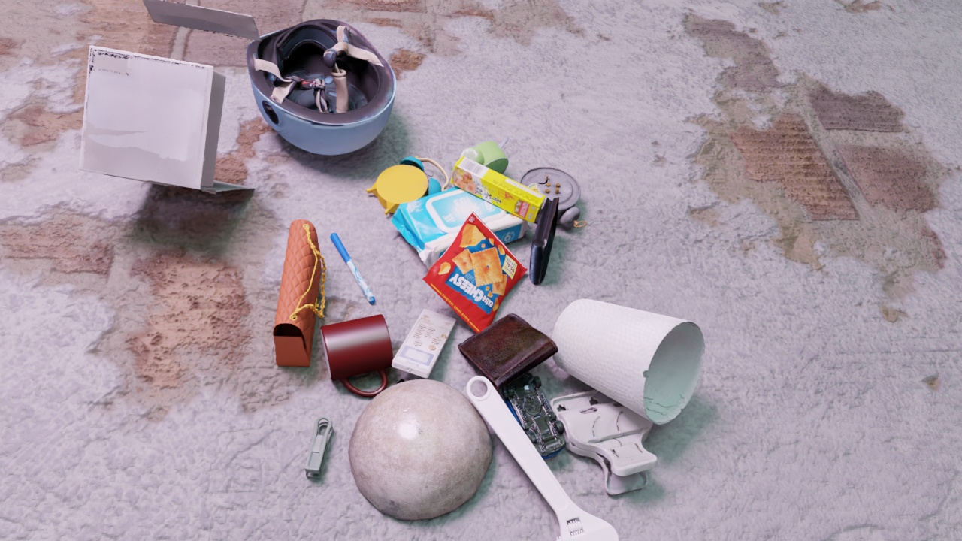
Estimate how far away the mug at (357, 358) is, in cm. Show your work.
Opposite edges: (353, 319), (369, 397)
True size parallel to the image plane ≈ 10.6 cm
Size in pixels = √((369 - 353)² + (397 - 319)²) = 80 px
Focal length ≈ 690 px
Distance from the camera = focal length × true size / size in pixels = 690 × 10.6 / 80 = 91.4 cm
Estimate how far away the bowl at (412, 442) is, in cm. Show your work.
Opposite edges: (348, 450), (493, 450)
True size parallel to the image plane ≈ 17.5 cm
Size in pixels = 493 - 348 = 145 px
Distance from the camera = focal length × true size / size in pixels = 690 × 17.5 / 145 = 83.3 cm
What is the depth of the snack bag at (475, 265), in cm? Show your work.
Opposite edges: (437, 260), (494, 318)
True size parallel to the image plane ≈ 11.9 cm
Size in pixels = √((494 - 437)² + (318 - 260)²) = 81 px
Distance from the camera = focal length × true size / size in pixels = 690 × 11.9 / 81 = 101.4 cm
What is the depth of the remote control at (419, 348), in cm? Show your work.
Opposite edges: (438, 313), (408, 373)
True size parallel to the image plane ≈ 9.2 cm
Size in pixels = √((438 - 408)² + (373 - 313)²) = 67 px
Distance from the camera = focal length × true size / size in pixels = 690 × 9.2 / 67 = 94.7 cm
